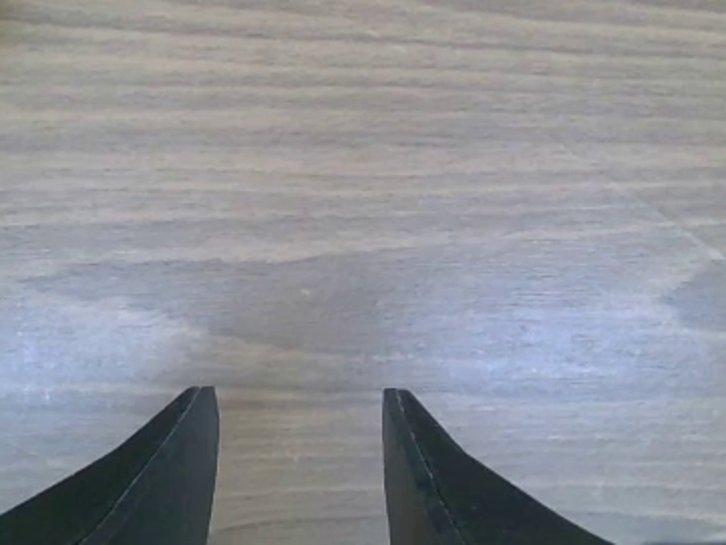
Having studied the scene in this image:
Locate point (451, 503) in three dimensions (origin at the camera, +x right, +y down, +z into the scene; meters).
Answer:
(0.010, 0.026, 0.089)

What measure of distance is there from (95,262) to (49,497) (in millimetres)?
139

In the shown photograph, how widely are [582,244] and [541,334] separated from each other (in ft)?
0.10

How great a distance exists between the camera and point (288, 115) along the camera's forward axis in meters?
0.23

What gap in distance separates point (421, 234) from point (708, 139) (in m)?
0.10

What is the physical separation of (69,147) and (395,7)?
106 mm

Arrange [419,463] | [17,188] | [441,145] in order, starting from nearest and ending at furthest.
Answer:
[419,463]
[17,188]
[441,145]

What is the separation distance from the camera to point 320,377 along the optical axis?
0.23 meters

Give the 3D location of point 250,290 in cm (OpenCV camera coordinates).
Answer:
(-3.3, 0.5, 22.8)

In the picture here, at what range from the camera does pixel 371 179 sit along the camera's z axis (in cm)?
23.7

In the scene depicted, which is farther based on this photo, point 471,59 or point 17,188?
point 471,59

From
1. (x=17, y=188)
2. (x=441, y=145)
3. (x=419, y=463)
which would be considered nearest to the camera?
(x=419, y=463)

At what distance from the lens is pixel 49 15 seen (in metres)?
0.23

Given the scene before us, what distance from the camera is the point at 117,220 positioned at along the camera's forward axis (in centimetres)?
22.4

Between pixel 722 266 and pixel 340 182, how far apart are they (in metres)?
0.12

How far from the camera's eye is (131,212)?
225 millimetres

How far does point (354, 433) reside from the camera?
8.97 inches

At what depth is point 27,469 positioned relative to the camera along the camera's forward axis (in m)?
0.21

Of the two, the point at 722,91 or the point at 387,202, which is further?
the point at 722,91

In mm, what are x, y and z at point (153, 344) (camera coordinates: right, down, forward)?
(-60, 21, 221)

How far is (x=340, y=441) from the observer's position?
0.745 feet

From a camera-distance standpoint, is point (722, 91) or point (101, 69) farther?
point (722, 91)

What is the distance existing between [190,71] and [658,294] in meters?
0.16
